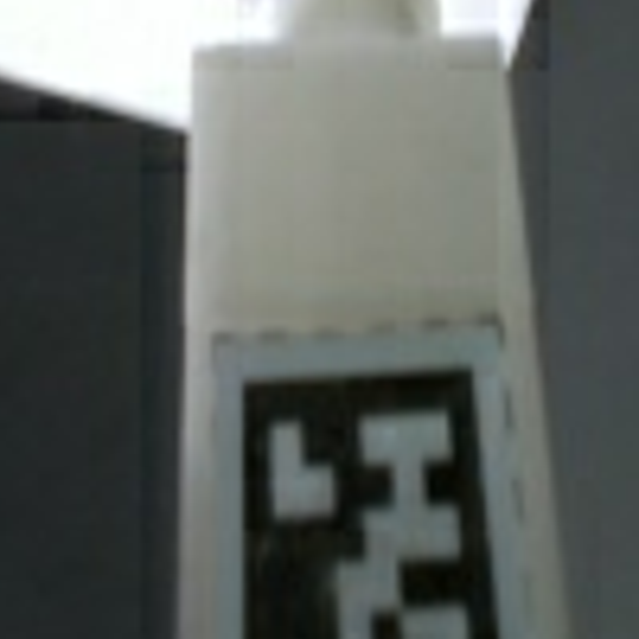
Looking at the point at (x=539, y=182) and the point at (x=111, y=565), the one further back is the point at (x=111, y=565).
The camera sees the point at (x=591, y=488) at a depth of 28 centimeters.
Looking at the point at (x=99, y=47) and the point at (x=635, y=233), the camera sits closer to the point at (x=99, y=47).
The depth of the point at (x=124, y=533) is 28 centimeters.
The point at (x=150, y=444) has a depth from the camera of 26 centimeters.
A string stretched from the point at (x=539, y=182) to the point at (x=99, y=47) would measure 11 centimeters.
The Euclidean distance from the point at (x=591, y=488) to the point at (x=150, y=444) measures 12 centimeters.
